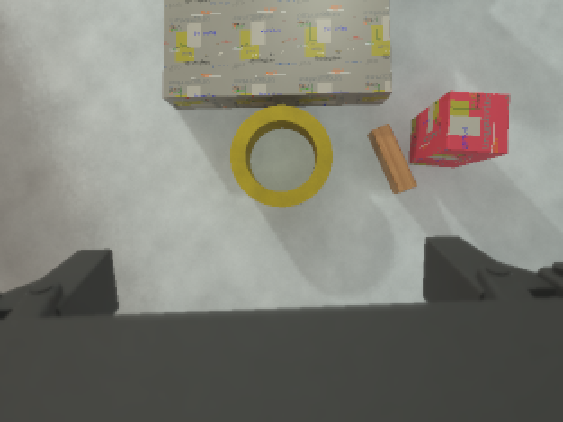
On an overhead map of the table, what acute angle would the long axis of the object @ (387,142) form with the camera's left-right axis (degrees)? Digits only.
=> 67
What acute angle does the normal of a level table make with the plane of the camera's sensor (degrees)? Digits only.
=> 88
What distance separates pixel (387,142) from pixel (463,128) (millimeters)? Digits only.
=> 101
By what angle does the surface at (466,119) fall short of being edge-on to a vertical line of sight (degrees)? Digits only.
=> 90
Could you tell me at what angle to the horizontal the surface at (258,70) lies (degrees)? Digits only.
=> 0
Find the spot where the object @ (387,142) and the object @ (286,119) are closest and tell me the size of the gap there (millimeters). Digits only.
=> 48
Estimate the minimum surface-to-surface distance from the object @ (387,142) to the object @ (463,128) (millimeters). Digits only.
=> 10
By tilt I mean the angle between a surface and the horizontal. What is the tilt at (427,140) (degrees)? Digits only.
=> 90
